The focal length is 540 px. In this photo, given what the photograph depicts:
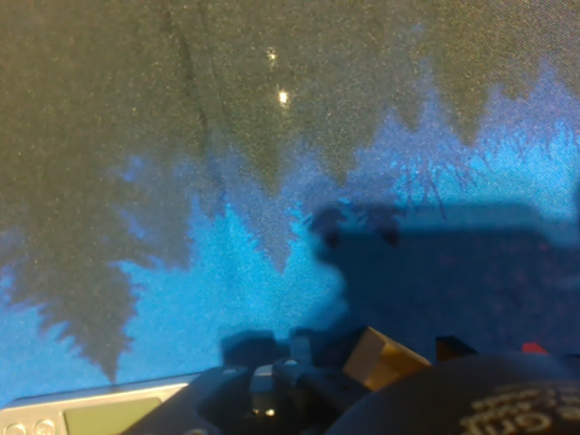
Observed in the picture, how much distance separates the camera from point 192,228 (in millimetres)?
232

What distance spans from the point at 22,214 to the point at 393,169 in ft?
0.520

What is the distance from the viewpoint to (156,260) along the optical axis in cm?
23.4

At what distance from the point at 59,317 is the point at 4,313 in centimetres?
2.4

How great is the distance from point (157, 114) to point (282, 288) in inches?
3.54

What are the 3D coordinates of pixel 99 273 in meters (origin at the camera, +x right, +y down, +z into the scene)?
(-0.082, 0.024, 0.235)

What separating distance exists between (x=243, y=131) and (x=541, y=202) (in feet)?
0.418

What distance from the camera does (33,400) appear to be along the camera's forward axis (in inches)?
9.38

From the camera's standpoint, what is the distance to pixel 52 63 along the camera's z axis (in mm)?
224

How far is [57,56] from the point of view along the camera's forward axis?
0.733 feet

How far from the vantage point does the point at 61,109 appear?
0.226 meters

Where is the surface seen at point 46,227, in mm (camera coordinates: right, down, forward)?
(-104, 4, 233)

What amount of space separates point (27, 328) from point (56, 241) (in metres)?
0.041

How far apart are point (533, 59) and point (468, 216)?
6.8cm

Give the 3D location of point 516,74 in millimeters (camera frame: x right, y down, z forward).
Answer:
(91, -58, 224)

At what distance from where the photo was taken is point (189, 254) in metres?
0.234

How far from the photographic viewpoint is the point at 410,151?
0.227m

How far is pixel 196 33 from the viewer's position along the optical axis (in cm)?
22.2
